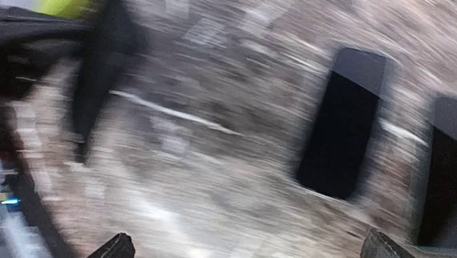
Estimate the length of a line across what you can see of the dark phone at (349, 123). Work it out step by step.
Real size ≈ 5.5 cm
Endpoints: (315, 113), (372, 131)
Size in pixels = sqrt((372 - 315)^2 + (131 - 113)^2) = 60 px
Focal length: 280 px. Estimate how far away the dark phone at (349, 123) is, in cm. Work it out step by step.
Depth = focal length * real size / size in pixels = 280 * 5.5 / 60 = 25.7 cm
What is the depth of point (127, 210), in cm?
27.4
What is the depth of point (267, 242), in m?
0.230
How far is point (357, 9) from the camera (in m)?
0.287
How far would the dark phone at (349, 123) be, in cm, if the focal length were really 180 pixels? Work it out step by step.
Depth = focal length * real size / size in pixels = 180 * 5.5 / 60 = 16.5 cm
